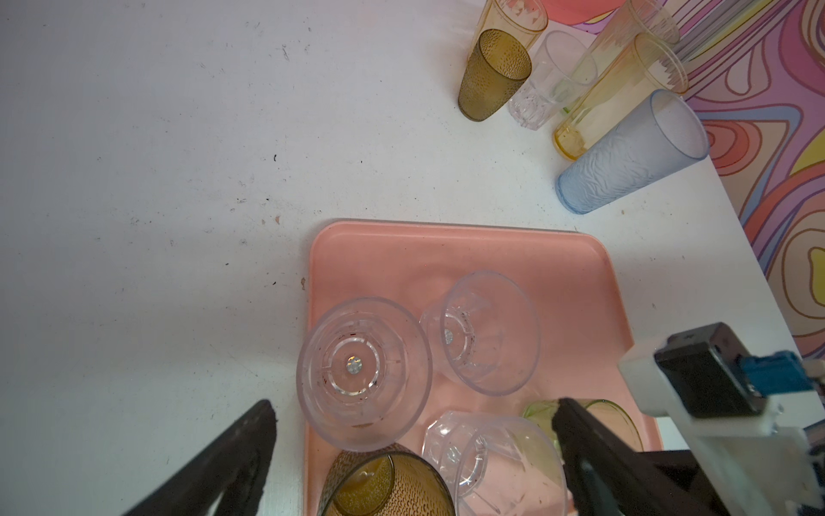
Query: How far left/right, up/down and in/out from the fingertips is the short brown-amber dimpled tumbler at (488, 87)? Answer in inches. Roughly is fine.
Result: 4 to the right, 4 up, 13 forward
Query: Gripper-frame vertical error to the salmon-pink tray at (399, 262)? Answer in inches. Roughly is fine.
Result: 2 down
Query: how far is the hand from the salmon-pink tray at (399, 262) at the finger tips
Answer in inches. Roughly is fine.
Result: 8
